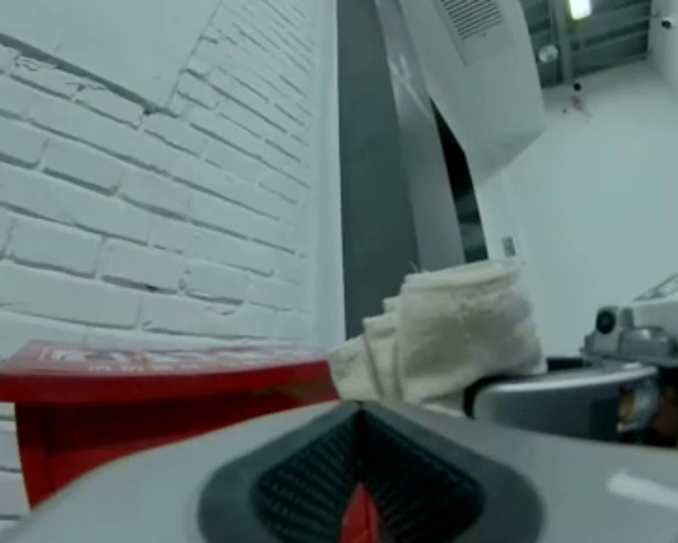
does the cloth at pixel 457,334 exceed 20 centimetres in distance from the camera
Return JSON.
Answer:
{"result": false}
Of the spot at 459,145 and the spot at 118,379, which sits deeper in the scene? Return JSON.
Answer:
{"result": "spot at 459,145"}
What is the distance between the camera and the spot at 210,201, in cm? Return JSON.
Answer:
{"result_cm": 47.5}
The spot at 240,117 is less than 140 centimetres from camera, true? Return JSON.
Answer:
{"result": true}
